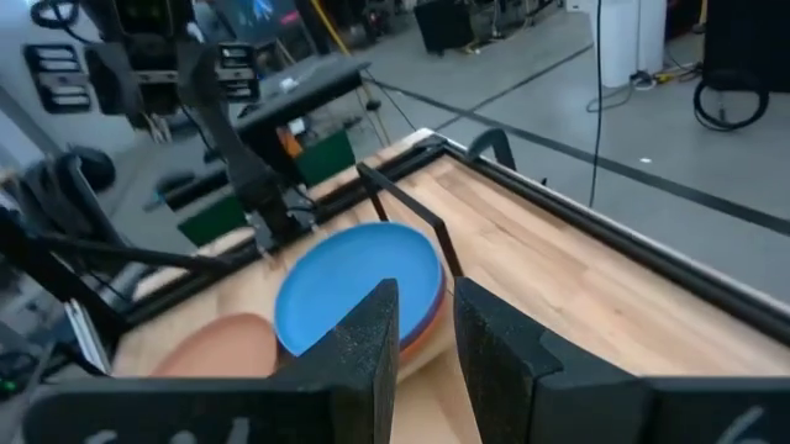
> In order to align with the orange plate at (228, 350), should the arm translate left or right?
Left.
> How far forward must the end effector still travel before its fingertips draw level with the orange plate at (228, 350), in mm?
~296 millimeters.
